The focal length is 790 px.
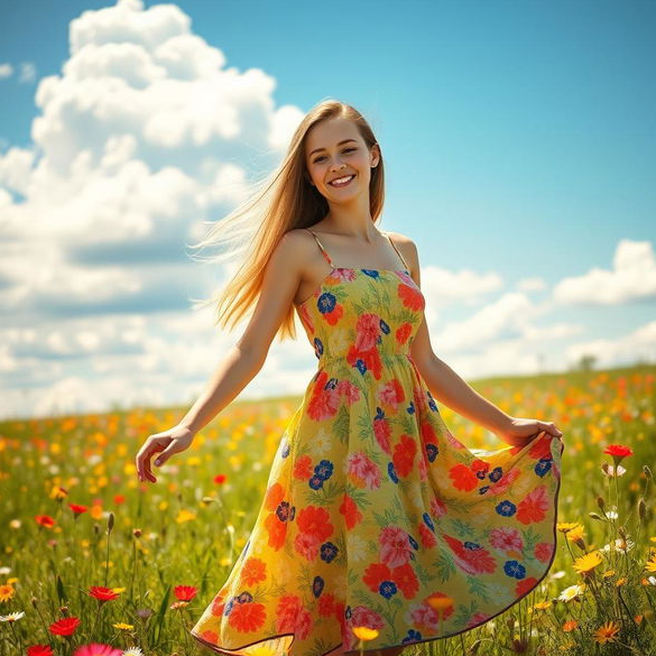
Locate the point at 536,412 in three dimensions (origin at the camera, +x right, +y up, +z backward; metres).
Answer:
(2.01, -0.81, -7.66)

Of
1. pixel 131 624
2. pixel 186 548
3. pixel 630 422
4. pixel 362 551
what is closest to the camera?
pixel 362 551

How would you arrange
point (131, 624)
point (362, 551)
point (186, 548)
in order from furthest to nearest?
point (186, 548) > point (131, 624) > point (362, 551)

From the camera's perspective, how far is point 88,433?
8.97 metres

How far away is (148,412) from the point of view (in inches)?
421

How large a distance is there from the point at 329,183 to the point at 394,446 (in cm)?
106

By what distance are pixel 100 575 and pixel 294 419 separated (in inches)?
62.7

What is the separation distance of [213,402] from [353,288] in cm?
62

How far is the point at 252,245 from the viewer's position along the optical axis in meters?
3.16

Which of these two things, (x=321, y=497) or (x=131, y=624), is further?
(x=131, y=624)

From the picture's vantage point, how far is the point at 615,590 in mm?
2687

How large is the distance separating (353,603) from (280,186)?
166 cm

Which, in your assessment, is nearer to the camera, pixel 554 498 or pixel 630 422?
pixel 554 498

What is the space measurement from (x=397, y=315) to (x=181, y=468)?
14.4 feet

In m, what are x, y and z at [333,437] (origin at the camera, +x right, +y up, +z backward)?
(0.02, -0.36, -2.60)

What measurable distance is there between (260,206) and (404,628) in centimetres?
177

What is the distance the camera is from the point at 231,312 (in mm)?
3133

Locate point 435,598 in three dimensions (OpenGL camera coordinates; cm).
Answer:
(28, -70, -205)

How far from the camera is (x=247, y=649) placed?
2495mm

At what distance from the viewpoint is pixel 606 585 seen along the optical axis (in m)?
2.77

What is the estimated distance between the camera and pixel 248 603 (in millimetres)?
2527

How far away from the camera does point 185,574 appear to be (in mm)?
3614

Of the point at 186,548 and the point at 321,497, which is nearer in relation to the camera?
the point at 321,497
